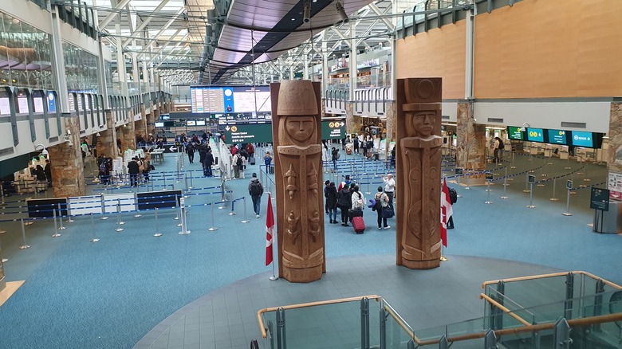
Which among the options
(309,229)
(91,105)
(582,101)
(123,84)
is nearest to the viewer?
(309,229)

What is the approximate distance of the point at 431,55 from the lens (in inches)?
954

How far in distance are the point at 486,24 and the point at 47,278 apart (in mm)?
18469

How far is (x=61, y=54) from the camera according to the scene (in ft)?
54.4

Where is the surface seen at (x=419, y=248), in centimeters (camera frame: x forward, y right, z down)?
(1038, 244, 166)

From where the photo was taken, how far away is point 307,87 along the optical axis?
31.7 ft

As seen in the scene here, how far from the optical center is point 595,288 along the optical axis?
6781mm

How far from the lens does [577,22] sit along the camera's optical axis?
48.5 feet

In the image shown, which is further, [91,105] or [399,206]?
[91,105]

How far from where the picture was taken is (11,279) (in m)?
10.9

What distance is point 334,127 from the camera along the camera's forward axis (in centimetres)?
1934

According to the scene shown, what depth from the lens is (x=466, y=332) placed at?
5320 mm

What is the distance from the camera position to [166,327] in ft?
26.4

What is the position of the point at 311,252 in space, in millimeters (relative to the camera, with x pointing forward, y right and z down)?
(9906, 9, 1666)

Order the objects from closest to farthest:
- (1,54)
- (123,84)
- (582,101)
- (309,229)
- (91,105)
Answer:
(309,229) → (1,54) → (582,101) → (91,105) → (123,84)

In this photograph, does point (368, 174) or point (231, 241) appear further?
point (368, 174)

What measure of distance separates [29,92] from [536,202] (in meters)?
17.0

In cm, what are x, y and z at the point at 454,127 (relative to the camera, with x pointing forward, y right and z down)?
(3616, 1125, -365)

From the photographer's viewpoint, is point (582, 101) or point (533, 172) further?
point (533, 172)

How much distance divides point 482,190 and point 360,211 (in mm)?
8247

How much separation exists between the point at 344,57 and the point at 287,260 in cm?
4169

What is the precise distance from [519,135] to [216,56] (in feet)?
48.6

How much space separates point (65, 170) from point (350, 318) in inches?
594
